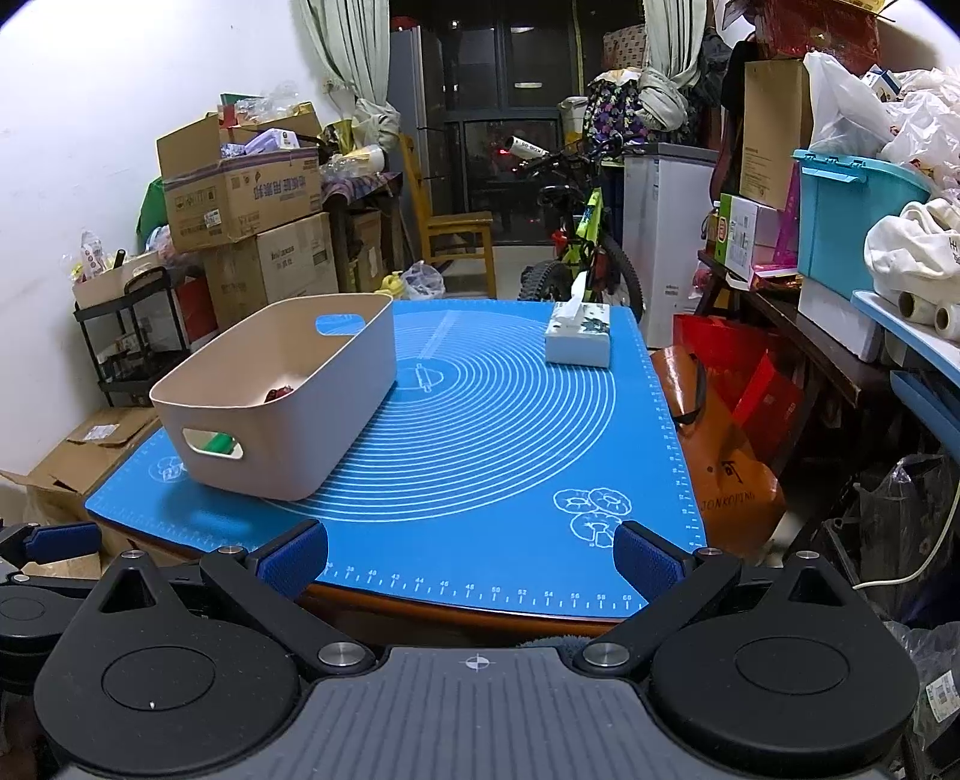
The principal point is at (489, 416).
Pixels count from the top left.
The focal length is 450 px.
Query: From the gripper camera's point of view, where exactly is the bicycle? Please answer with x, y, z in centimeters using the axes x right, y down, z forward.
Result: (32.0, -52.3, 122.8)
